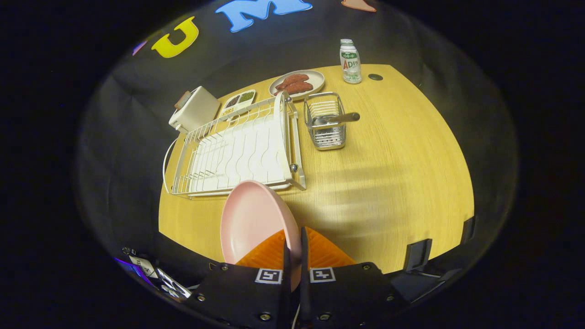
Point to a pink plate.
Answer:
[251,219]

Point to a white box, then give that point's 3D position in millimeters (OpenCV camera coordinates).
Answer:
(196, 109), at (-401, -277, 444)

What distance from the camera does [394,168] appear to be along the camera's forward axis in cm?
25.0

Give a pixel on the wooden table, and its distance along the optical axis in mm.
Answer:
(388, 173), 251 mm

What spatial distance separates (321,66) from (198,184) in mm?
727

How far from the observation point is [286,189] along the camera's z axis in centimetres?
31.2

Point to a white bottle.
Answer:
(351, 62)

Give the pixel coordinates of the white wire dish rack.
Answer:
[237, 151]

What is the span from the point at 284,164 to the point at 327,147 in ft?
0.42

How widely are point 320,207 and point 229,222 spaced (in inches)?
6.66

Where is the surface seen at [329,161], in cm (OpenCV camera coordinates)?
(6.7, -2.1, 30.8)

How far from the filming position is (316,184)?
0.30m

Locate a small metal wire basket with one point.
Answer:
(327, 127)

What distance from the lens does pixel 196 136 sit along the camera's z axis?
0.48m

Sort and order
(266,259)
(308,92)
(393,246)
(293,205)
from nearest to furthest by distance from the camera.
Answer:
(266,259) < (393,246) < (293,205) < (308,92)

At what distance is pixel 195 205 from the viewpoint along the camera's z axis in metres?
0.39

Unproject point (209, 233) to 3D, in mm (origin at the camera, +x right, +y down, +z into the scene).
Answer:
(-247, 201, 330)

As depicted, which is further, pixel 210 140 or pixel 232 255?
pixel 210 140

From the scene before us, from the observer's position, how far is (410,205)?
0.21 m

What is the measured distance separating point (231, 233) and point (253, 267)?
182 mm

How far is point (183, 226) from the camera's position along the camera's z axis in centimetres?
37.8

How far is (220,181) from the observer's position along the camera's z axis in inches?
14.74

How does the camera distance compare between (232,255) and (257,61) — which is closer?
(232,255)
